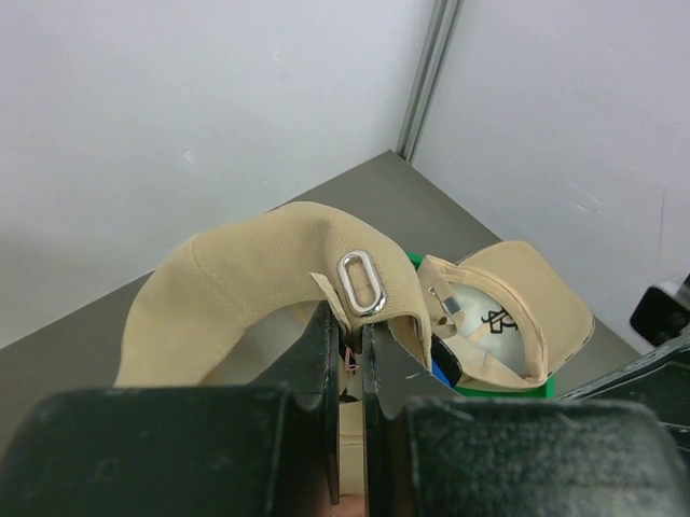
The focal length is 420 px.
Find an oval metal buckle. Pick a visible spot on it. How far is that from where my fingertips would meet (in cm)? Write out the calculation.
Where the fingertips would meet: at (353, 313), depth ≈ 14.9 cm
Oval metal buckle: at (353, 257), depth ≈ 12.4 cm
Ahead = object depth − fingertip depth = 12.4 − 14.9 = -2.5 cm
Right of the fingertips ≈ 0.0 cm
Down from the fingertips ≈ -1.9 cm
Straight-line distance = √(ahead² + right² + down²) = √((-2.5)² + 0.0² + (-1.9)²) = 3.1 cm
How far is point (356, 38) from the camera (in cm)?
57.0
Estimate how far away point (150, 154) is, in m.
0.478
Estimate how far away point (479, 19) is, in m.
0.612
